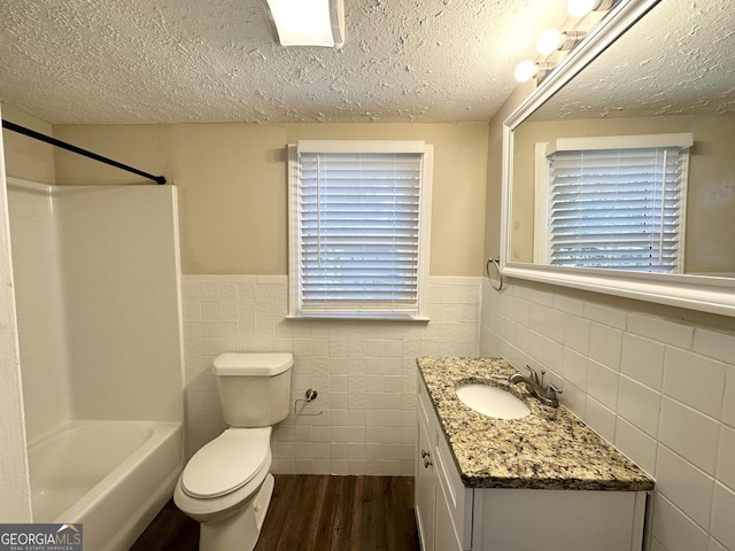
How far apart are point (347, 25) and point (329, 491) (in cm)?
226

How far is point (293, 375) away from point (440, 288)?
1057 millimetres

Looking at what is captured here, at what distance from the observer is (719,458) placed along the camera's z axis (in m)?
0.57

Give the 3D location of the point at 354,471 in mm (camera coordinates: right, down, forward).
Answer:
(-83, 1238, 1810)

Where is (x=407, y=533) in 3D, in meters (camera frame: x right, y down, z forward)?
(0.20, 1.29, 1.44)

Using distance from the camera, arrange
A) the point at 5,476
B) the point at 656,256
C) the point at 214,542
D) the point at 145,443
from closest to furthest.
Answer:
the point at 5,476, the point at 656,256, the point at 214,542, the point at 145,443

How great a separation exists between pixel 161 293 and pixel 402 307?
146 centimetres

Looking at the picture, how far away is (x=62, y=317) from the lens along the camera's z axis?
1.73 m

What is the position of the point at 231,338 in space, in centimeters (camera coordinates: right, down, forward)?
(-84, 39, 177)

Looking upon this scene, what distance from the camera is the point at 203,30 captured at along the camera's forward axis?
3.36ft

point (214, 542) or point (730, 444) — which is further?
point (214, 542)

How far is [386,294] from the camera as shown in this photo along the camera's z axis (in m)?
1.75

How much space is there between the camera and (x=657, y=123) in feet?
2.31

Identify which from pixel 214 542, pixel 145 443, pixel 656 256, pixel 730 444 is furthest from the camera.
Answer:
pixel 145 443

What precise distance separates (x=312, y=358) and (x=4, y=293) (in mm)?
1425

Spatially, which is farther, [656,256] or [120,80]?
[120,80]

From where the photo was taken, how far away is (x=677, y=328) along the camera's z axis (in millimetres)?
654

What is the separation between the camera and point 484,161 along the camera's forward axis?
5.60 feet

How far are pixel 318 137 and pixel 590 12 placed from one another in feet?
4.17

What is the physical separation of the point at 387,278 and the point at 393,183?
0.57 meters

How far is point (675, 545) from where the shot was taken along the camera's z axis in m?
0.65

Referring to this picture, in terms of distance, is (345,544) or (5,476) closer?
(5,476)

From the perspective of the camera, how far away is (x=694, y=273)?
2.03 ft
